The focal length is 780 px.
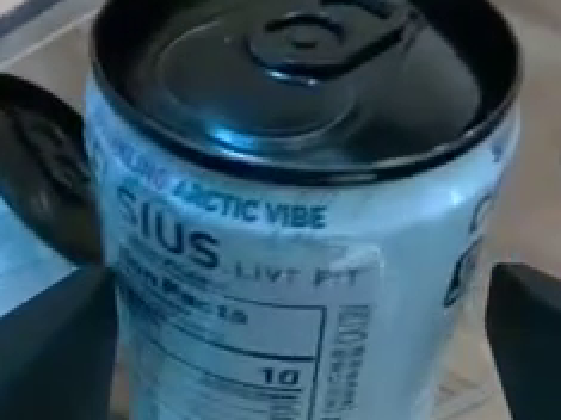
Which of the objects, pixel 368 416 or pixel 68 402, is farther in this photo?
pixel 368 416

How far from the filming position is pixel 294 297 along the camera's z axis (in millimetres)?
90

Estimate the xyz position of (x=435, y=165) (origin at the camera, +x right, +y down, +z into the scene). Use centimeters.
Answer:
(1.7, -0.5, 8.6)

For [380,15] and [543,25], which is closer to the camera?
[380,15]

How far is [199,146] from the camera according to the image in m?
0.085

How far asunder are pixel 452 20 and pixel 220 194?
0.137ft

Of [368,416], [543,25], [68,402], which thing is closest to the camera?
[68,402]

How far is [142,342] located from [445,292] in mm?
41

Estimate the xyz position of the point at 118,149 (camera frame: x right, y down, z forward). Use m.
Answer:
(-0.019, -0.007, 0.090)

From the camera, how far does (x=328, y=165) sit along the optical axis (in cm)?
8.3

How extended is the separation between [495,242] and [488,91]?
0.389 feet

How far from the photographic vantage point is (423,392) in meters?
0.113

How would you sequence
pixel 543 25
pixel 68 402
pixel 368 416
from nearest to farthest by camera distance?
pixel 68 402
pixel 368 416
pixel 543 25

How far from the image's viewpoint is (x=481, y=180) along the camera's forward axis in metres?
0.090

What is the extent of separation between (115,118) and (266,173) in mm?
20

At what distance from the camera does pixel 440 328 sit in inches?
4.07

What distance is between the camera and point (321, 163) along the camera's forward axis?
8.3cm

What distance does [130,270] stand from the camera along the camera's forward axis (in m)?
0.099

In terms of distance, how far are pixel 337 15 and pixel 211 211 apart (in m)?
0.034

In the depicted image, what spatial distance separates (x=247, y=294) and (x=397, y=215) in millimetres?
20

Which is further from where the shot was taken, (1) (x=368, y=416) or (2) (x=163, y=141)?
(1) (x=368, y=416)

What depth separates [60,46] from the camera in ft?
0.583

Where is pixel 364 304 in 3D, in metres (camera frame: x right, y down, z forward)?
(0.010, 0.011, 0.092)
